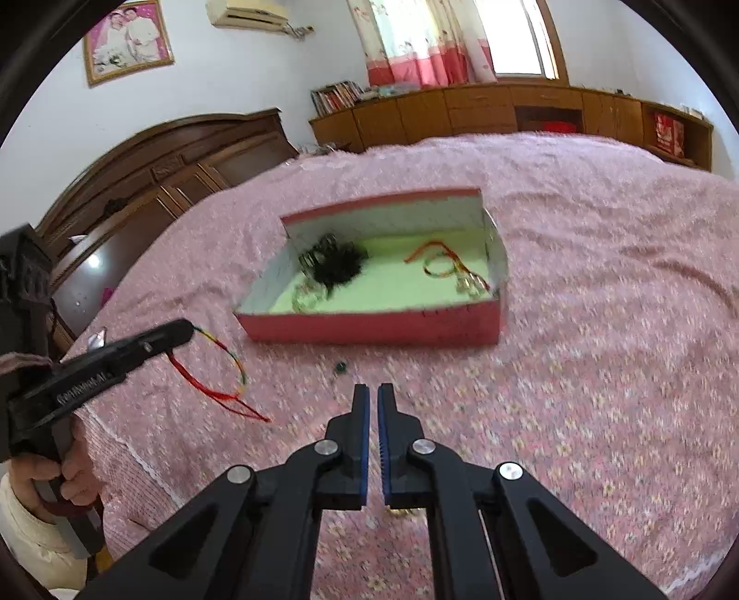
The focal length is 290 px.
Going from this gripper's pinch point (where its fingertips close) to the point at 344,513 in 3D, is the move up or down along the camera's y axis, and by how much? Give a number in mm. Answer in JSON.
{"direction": "down", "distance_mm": 88}

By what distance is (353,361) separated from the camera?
25.7cm

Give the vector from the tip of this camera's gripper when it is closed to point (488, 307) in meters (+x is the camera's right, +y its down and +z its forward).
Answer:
(0.088, -0.047, 0.073)

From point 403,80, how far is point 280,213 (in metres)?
2.164

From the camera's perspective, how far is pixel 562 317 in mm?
209

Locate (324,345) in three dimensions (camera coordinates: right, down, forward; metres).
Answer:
(-0.047, 0.025, 0.283)

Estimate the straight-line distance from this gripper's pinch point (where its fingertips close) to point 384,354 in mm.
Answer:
123

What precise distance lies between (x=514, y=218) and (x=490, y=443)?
319 millimetres

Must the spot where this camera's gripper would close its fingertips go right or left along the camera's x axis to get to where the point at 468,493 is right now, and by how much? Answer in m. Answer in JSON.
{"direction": "right", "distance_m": 0.024}

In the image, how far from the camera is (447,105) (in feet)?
5.271

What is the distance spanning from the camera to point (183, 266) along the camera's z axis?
587 mm

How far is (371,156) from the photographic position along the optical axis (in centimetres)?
110.1

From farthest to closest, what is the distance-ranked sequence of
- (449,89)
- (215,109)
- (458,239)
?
(449,89), (215,109), (458,239)

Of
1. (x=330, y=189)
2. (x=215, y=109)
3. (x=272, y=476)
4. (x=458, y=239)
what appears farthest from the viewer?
(x=215, y=109)

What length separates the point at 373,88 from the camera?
1860 millimetres

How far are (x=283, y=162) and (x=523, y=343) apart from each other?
1806mm

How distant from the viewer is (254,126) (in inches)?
54.22

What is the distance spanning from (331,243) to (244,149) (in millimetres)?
1452

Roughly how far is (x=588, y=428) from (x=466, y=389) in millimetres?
100

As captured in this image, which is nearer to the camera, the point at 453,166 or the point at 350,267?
the point at 350,267

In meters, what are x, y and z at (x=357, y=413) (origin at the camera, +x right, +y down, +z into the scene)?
(-0.005, 0.035, 0.103)

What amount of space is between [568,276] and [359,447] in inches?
10.59

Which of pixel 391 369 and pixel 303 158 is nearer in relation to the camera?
pixel 391 369

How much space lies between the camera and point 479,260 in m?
0.313

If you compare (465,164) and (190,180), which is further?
(190,180)

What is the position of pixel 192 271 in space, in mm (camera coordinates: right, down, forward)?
(-413, -115, 558)

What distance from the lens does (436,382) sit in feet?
0.701
